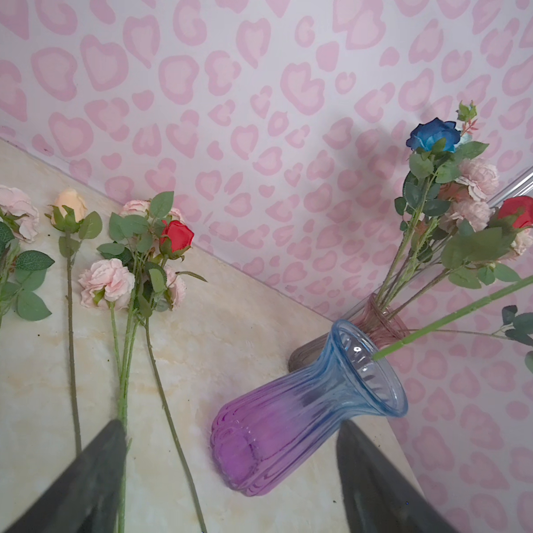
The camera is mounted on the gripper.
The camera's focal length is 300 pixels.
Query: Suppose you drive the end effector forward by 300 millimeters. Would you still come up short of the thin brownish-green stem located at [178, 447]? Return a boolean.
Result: False
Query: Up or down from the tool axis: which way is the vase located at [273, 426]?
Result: Move the gripper down.
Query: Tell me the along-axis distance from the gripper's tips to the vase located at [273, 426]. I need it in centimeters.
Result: Around 16.1 centimeters to go.
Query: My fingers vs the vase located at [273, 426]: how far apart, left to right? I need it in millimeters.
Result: Maybe 53 millimeters right.
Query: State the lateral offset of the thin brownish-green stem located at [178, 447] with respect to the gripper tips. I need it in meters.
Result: Something like 0.055 meters left.
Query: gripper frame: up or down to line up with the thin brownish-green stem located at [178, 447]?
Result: It's down.
